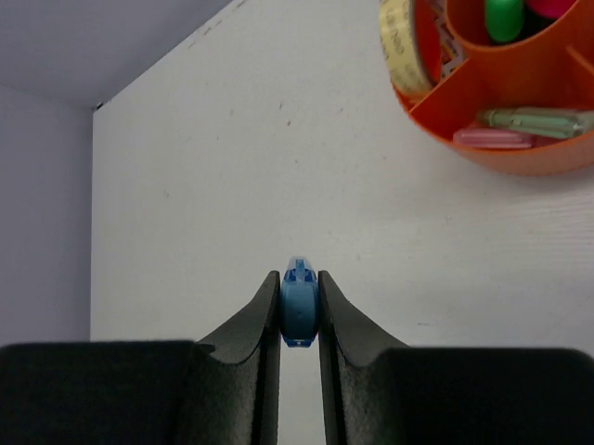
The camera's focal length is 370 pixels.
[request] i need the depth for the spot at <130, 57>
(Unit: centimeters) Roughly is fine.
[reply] 66 cm
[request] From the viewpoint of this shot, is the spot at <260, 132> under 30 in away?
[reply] yes
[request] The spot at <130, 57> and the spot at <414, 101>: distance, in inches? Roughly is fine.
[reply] 25 in
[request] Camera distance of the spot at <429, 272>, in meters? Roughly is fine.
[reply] 0.30 m
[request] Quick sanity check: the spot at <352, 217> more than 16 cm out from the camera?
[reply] yes
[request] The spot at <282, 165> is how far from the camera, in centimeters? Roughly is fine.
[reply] 41 cm
